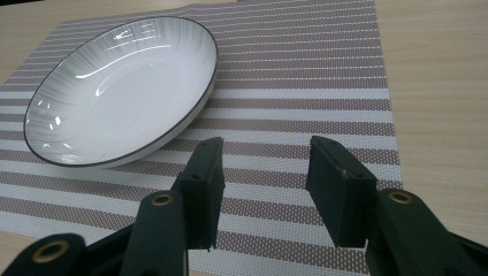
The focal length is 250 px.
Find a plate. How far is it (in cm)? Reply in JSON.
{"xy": [121, 97], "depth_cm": 26.0}
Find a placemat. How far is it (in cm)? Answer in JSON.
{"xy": [302, 89], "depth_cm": 21.7}
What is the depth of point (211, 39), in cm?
23.0
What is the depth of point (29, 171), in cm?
23.1
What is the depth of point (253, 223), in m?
0.16
